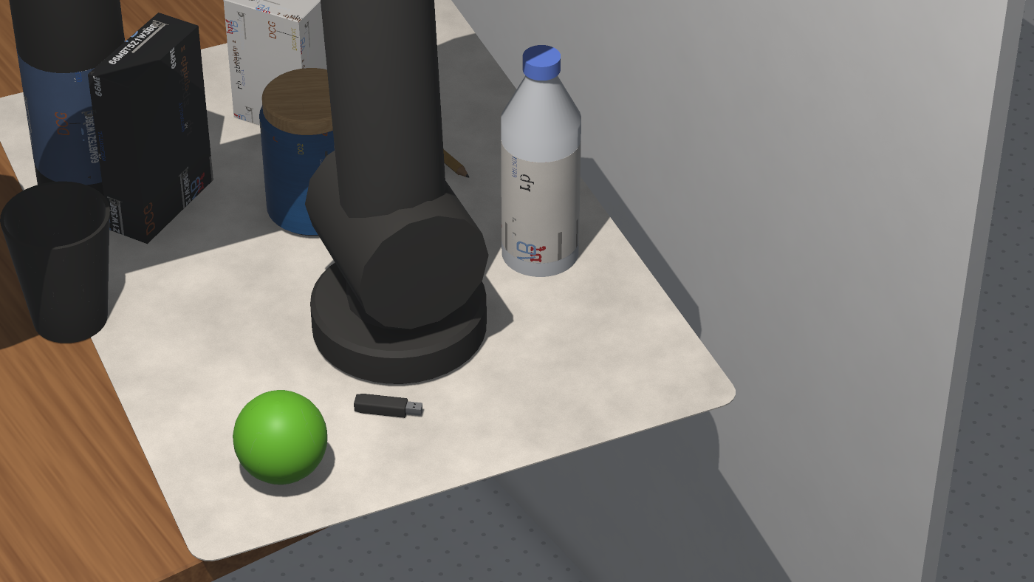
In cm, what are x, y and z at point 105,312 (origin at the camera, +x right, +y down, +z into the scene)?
(-33.1, 1.8, 206.7)

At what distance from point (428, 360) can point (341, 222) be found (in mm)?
130

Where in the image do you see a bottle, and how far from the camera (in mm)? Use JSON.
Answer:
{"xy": [541, 170], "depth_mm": 2046}

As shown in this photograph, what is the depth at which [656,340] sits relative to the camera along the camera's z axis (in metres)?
2.06

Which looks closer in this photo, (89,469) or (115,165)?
(89,469)

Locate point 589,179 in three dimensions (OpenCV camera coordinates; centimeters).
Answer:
(7.7, -12.0, 275.5)

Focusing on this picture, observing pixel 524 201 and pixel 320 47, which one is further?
pixel 320 47

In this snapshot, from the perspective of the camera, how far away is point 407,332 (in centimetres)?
201.3

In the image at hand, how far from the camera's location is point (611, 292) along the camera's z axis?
6.903 feet

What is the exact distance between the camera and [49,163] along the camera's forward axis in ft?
7.02

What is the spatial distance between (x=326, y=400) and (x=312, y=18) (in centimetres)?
37.4

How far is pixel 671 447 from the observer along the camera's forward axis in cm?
282.2

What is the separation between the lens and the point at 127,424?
78.21 inches

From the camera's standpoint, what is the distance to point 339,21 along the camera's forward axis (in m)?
1.83

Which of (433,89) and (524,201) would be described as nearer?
(433,89)

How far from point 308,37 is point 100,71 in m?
0.21

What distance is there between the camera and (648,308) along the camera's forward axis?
2.09 metres

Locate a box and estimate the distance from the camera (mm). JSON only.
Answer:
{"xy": [151, 126], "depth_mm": 2096}

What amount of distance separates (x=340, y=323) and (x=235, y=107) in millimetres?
337
